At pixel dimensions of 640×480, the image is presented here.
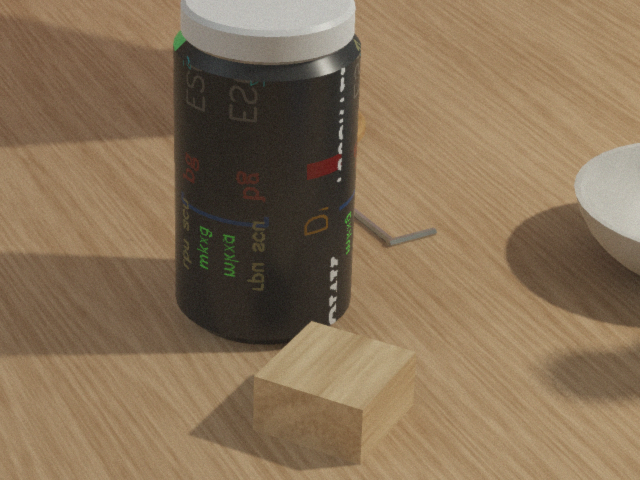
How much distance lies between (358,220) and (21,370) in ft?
0.669

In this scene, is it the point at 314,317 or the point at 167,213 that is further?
the point at 167,213

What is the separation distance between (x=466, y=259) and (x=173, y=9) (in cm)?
34.9

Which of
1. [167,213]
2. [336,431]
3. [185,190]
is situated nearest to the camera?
[336,431]

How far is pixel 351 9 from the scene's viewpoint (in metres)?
0.772

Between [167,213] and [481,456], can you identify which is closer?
[481,456]

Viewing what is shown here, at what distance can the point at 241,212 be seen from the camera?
78.1 cm

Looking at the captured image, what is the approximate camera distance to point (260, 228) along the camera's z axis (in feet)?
2.572

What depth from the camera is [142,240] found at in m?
0.898

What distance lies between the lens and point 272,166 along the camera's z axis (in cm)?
77.0

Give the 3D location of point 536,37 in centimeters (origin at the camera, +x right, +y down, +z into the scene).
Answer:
(13.1, -12.3, 113.8)

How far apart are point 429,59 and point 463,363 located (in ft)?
1.097

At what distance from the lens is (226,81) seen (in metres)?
0.755

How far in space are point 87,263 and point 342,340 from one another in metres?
0.160

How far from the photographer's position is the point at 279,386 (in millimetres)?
744

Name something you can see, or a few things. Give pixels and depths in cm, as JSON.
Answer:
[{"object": "hex key", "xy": [387, 237], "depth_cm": 90.1}]

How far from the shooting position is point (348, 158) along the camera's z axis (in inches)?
31.21

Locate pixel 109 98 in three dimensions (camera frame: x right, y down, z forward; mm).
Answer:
(-117, -79, 1042)
